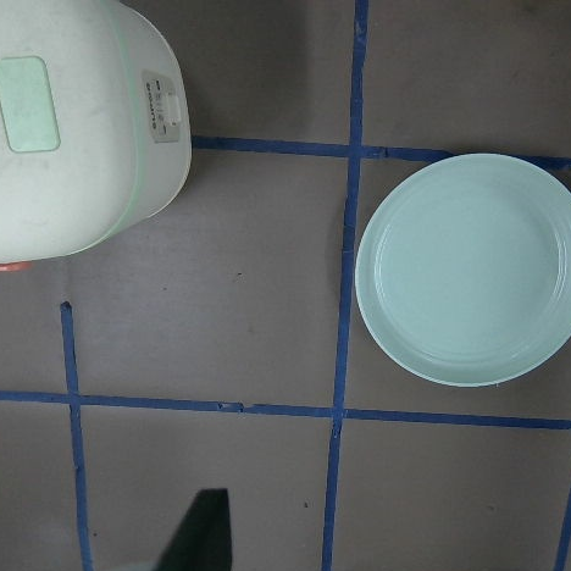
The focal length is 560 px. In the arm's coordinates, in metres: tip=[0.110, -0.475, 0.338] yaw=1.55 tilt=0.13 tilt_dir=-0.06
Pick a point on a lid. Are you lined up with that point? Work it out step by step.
Lid: at (49, 139)
Going straight down, the gripper lands at: (372, 276)
Error right in the picture: about -0.167 m
Error up in the picture: about 0.108 m
Picture right, in the arm's axes = (cos(yaw), sin(yaw)) = (cos(1.55), sin(1.55)) = (0.021, 1.000)
Picture up, in the arm's axes = (-sin(yaw), cos(yaw)) = (-1.000, 0.021)
Move = error right * picture right + error up * picture up = -0.167 * (0.021, 1.000) + 0.108 * (-1.000, 0.021) = (-0.112, -0.165) m
New position = tip + move = (0.110, -0.475) + (-0.112, -0.165) = (-0.002, -0.640) m
Distance to move = sqrt((-0.112)^2 + (-0.165)^2) = 0.199 m
Lined up (within 0.02 m)? 0.199 >= 0.02, so no
